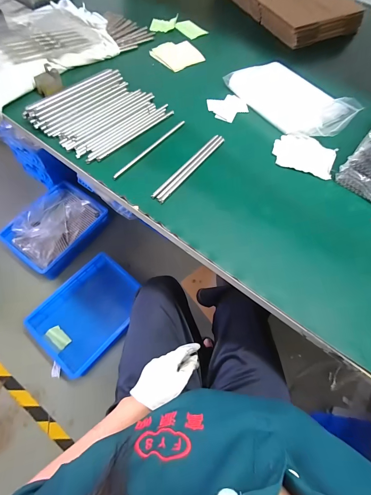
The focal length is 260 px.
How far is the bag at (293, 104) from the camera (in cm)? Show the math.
Edge pixels: (230, 73), (344, 127)
Actual size ~ 29.7 cm
Size in the image = sqrt((344 - 230)**2 + (127 - 73)**2) = 126 px
Depth = focal length * actual size / size in the image = 260 * 29.7 / 126 = 61.3 cm
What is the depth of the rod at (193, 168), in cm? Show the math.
Edge pixels: (157, 200), (222, 136)
Actual size ~ 18.2 cm
Size in the image = sqrt((222 - 157)**2 + (200 - 136)**2) = 91 px
Depth = focal length * actual size / size in the image = 260 * 18.2 / 91 = 52.0 cm
